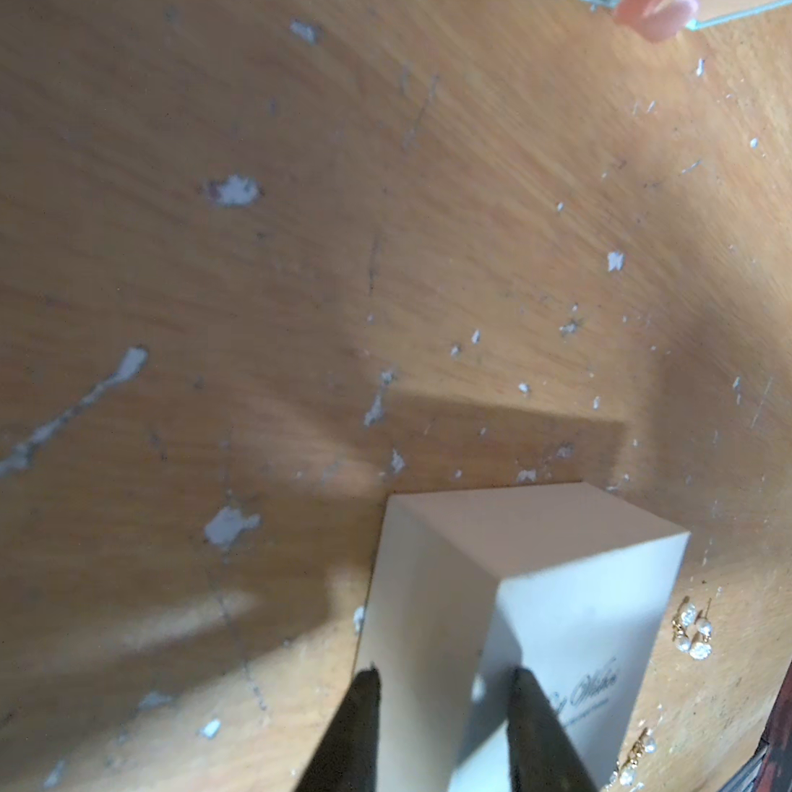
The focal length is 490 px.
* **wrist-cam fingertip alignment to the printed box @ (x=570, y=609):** 29 mm right, then 11 mm up.
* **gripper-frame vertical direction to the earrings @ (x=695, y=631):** Down.
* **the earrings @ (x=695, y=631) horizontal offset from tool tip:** 157 mm right.
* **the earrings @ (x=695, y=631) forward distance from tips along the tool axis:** 138 mm.
